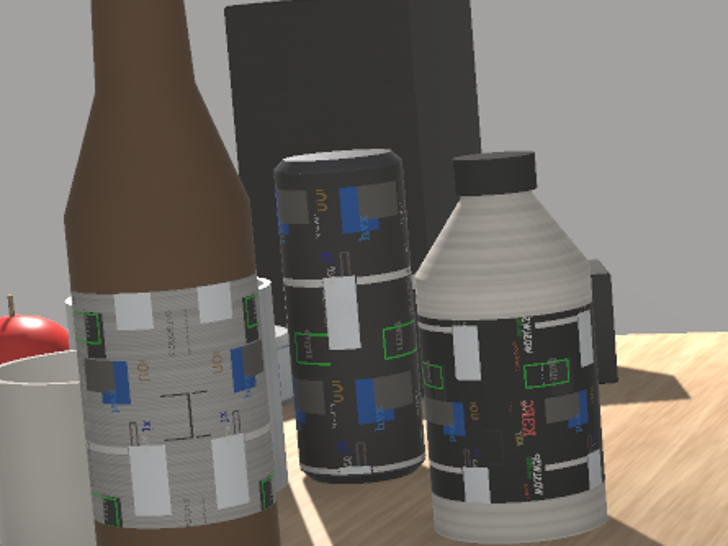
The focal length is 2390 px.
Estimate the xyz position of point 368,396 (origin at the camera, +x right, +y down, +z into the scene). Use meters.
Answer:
(0.002, 0.050, 0.974)

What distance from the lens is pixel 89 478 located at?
2.624 feet

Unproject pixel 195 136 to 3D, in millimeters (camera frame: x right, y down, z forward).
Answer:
(-53, -43, 748)

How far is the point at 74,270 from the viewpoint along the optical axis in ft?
2.48

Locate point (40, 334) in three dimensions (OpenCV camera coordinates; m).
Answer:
(-0.151, 0.029, 1.113)

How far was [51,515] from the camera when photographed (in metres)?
0.81

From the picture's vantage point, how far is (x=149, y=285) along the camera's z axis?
2.425ft

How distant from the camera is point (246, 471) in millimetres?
756

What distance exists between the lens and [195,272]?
74.1cm

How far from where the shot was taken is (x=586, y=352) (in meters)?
0.87

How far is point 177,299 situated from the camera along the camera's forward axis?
74.0cm

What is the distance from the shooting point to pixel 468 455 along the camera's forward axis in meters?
0.86
